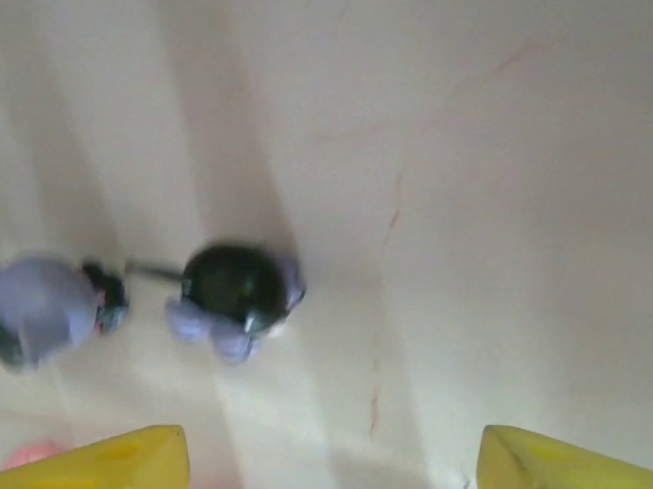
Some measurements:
1. Could you estimate how far the purple-and-white figurines at pixel column 233, row 295 is from the camera in centimetres? Reply in plain English.
The distance between the lens and the purple-and-white figurines at pixel column 233, row 295 is 16.3 centimetres.
2. From where this photo was taken, how far away is the spot at column 328, row 405 in centimetres? Reply in plain English.
Relative to the camera, the spot at column 328, row 405 sits at a depth of 20.7 centimetres.
3. Guess how far the spot at column 8, row 163 is from the lens. [centimetres] Reply in plain English.
From the lens, the spot at column 8, row 163 is about 22.8 centimetres away.
4. For the log: distance between the purple-and-white figurines at pixel column 233, row 295 and the spot at column 484, row 380 in centimetres? Reply in plain English.
The Euclidean distance from the purple-and-white figurines at pixel column 233, row 295 to the spot at column 484, row 380 measures 10.1 centimetres.
